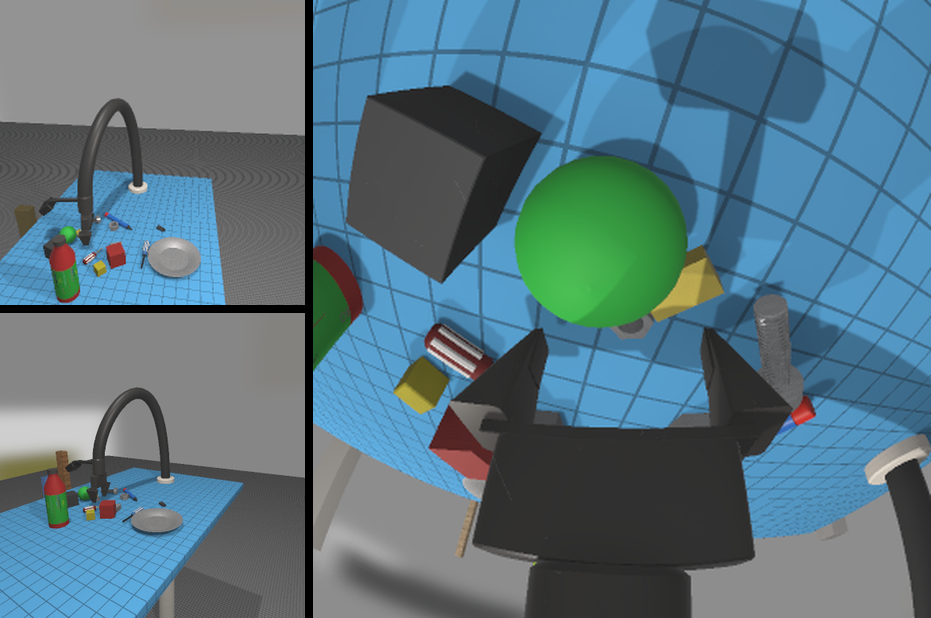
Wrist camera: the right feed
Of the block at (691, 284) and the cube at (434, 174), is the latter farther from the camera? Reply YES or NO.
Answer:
NO.
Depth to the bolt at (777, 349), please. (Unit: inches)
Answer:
The bolt at (777, 349) sits 5.3 inches from the camera.
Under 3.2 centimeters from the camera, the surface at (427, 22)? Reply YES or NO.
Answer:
NO.
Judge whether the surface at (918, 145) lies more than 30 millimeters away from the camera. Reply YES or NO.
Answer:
YES.
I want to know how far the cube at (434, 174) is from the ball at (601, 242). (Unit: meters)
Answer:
The distance of the cube at (434, 174) from the ball at (601, 242) is about 0.052 meters.
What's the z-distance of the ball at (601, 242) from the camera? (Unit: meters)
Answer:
Seen from the camera, the ball at (601, 242) lies at a depth of 0.077 meters.
